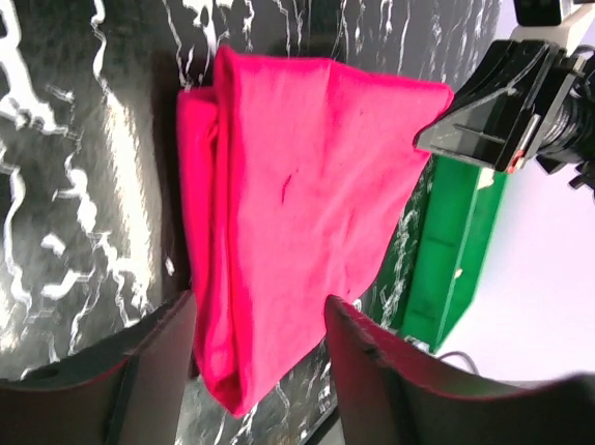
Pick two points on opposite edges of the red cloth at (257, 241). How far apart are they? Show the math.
Real size: about 21.7 cm
Endpoints: (203, 377), (330, 61)
Apparent size = sqrt((330 - 203)^2 + (377 - 61)^2) = 341 px
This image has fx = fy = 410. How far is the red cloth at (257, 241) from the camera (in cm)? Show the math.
Distance = focal length * real size / apparent size = 410 * 21.7 / 341 = 26.1 cm
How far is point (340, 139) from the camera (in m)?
0.288
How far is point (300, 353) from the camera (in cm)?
31.2
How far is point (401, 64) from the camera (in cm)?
39.4
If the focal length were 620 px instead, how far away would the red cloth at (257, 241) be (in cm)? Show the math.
Distance = focal length * real size / apparent size = 620 * 21.7 / 341 = 39.5 cm
